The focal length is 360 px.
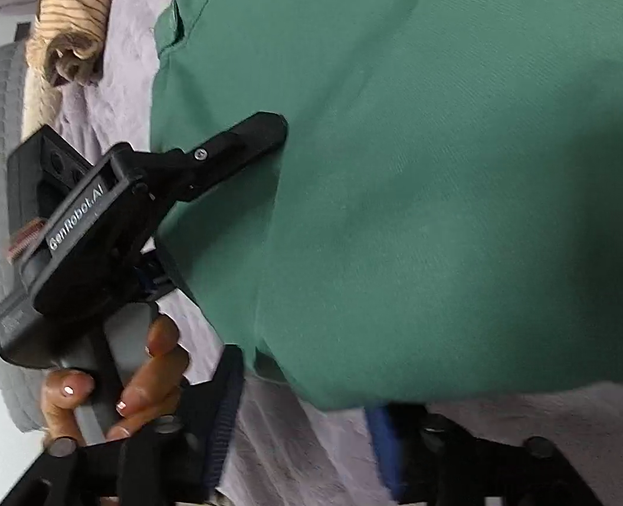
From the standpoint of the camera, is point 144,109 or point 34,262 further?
point 144,109

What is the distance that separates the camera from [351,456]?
0.191 metres

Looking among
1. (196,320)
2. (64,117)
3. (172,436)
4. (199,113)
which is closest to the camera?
(172,436)

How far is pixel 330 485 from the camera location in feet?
0.681

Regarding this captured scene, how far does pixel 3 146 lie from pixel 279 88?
1410 mm

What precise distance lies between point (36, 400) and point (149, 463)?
1256 millimetres

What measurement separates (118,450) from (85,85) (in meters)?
0.933

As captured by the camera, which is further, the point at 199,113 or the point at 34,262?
the point at 199,113

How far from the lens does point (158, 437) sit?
0.247 ft

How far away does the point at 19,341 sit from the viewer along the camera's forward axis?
12.5 cm

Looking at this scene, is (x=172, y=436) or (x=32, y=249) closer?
(x=172, y=436)

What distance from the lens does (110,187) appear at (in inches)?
4.67

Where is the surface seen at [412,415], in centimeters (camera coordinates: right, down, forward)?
(2.6, 4.2, 8.5)

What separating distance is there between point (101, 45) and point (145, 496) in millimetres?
805

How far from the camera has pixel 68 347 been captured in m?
0.153

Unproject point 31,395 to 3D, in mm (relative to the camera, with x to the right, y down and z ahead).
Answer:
(-921, 466, 856)

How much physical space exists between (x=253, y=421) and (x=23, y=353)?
0.197 metres

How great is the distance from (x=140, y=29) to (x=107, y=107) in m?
0.321

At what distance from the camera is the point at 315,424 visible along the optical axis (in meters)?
0.213

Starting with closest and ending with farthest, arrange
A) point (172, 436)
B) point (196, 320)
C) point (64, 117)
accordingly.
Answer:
point (172, 436), point (196, 320), point (64, 117)

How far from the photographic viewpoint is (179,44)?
0.721 ft

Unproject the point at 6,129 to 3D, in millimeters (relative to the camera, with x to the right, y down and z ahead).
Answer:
(-1151, -481, 943)

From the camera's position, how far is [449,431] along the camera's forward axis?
75 mm
